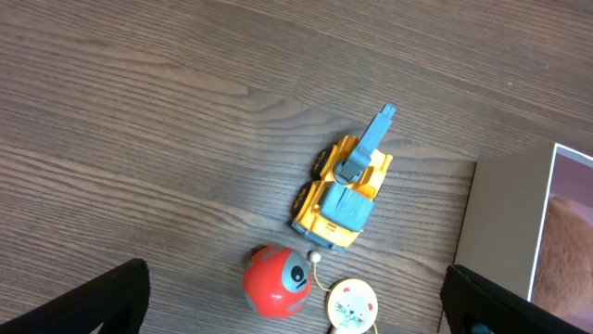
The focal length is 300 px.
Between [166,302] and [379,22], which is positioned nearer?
[166,302]

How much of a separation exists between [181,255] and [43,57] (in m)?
0.23

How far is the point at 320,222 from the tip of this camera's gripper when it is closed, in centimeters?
16.2

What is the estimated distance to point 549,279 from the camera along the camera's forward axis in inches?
9.90

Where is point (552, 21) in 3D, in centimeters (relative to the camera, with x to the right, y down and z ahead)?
(33.5, -19.2, 39.2)

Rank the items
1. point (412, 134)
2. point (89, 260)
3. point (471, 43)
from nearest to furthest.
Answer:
1. point (89, 260)
2. point (412, 134)
3. point (471, 43)

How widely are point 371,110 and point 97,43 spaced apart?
288 millimetres

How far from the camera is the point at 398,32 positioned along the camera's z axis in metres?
0.35

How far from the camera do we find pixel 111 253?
10.50 inches

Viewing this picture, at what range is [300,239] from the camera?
0.29 m

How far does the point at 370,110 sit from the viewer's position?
33.0 centimetres

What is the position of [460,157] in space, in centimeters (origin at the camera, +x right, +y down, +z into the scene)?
(18.3, -1.2, 33.8)

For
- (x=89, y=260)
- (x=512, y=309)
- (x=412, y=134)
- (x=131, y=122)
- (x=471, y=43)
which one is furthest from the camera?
(x=471, y=43)

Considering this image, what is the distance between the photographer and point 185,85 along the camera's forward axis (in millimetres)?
302

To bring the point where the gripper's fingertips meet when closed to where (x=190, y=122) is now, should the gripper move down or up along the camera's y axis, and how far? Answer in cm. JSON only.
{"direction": "up", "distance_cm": 7.9}

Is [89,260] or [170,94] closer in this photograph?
[89,260]

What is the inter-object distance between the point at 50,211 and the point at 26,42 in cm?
16.6

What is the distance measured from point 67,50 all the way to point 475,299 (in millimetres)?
375

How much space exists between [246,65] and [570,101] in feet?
1.32

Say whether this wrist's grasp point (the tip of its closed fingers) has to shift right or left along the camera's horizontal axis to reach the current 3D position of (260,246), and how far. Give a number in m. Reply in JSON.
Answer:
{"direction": "left", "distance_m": 0.034}

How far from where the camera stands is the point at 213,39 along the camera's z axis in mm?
315

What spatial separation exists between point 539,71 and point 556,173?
0.526 feet

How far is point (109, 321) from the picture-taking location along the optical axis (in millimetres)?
80

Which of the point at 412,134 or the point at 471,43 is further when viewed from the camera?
the point at 471,43

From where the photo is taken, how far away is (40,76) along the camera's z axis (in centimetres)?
28.2

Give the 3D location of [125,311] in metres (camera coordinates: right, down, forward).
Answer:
(-0.048, 0.040, 0.083)

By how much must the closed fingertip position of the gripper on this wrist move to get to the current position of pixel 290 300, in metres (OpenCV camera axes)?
(-0.005, 0.068, 0.137)
